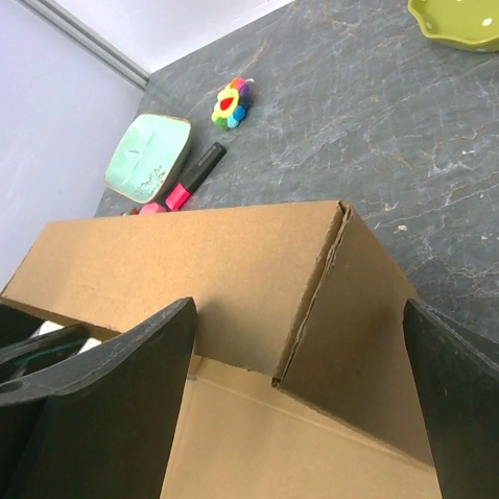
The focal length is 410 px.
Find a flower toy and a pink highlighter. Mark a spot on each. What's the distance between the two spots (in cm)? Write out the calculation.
Flower toy: pixel (235, 99), depth ≈ 52.4 cm
Pink highlighter: pixel (193, 176), depth ≈ 52.5 cm
Offset across the image ≈ 11.3 cm
Depth offset = 52.5 - 52.4 = 0.1 cm
Straight-line distance = sqrt(offset across the image^2 + depth offset^2) = sqrt(11.3^2 + 0.1^2) = 11.3 cm
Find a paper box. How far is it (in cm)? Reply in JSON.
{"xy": [300, 294], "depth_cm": 12.1}
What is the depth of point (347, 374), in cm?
13.4
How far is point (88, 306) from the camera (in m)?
0.188
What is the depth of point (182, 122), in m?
0.570
